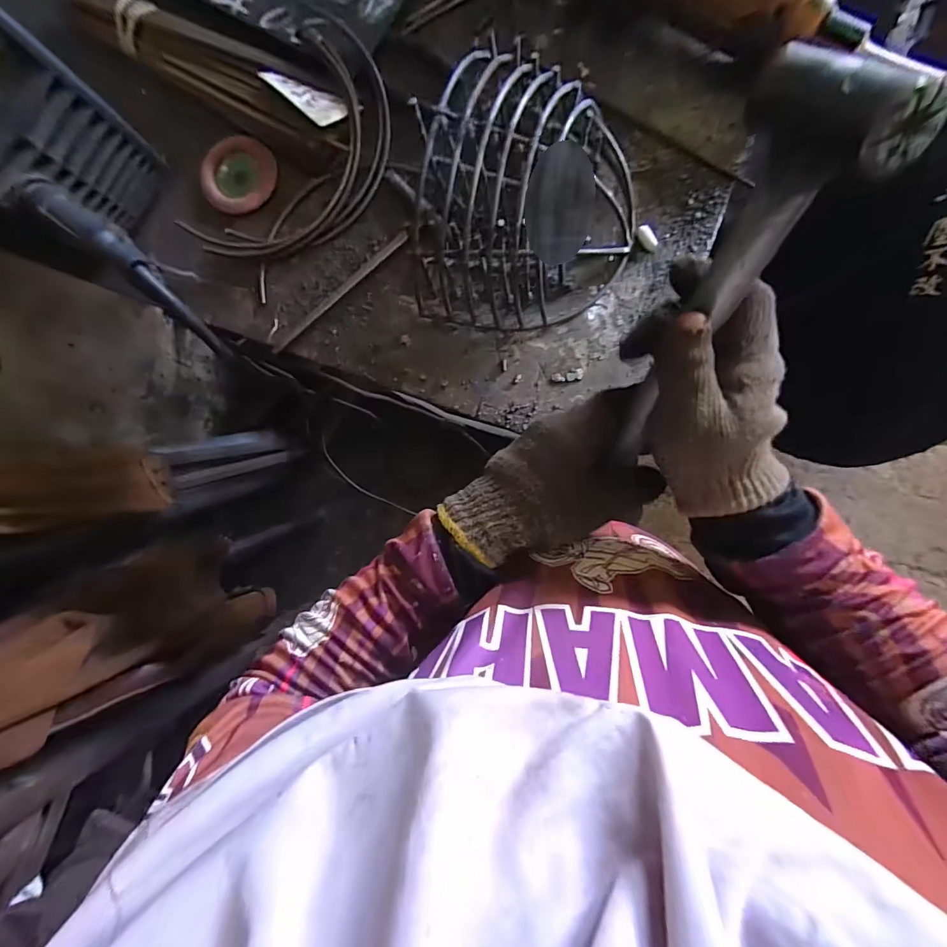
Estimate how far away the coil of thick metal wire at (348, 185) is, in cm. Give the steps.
Opposite edges: (353, 30), (212, 254)
True size ≈ 27.4 cm
Size in pixels = √((353 − 212)² + (254 − 30)²) = 265 px
Focal length ≈ 430 px
Depth = focal length × true size / size in pixels = 430 × 27.4 / 265 = 44.5 cm
